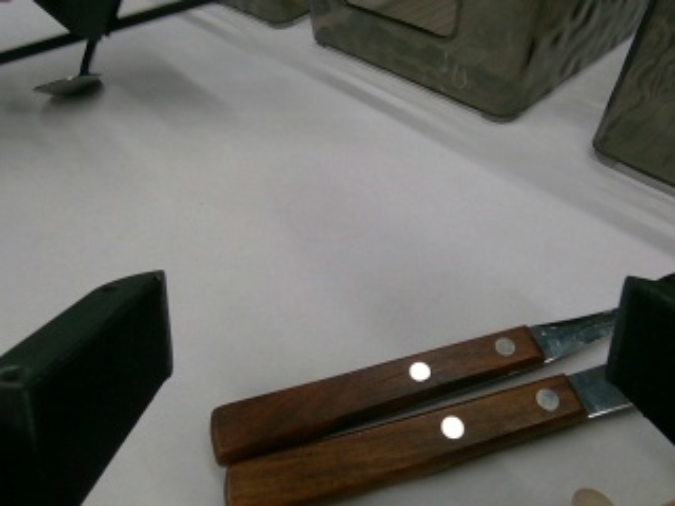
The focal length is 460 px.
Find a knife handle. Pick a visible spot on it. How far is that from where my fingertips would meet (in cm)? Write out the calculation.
Where the fingertips would meet: pixel (377, 279), depth ≈ 11.2 cm
Knife handle: pixel (262, 424), depth ≈ 12.4 cm
Forward = object depth - fingertip depth = 12.4 - 11.2 = 1.2 cm
Right of the fingertips ≈ -3.0 cm
Down from the fingertips ≈ 4.0 cm
Total distance = √(forward² + right² + down²) = √(1.2² + (-3.0)² + 4.0²) = 5.1 cm
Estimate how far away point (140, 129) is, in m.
0.248
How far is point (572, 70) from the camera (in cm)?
23.5
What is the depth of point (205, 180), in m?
0.213
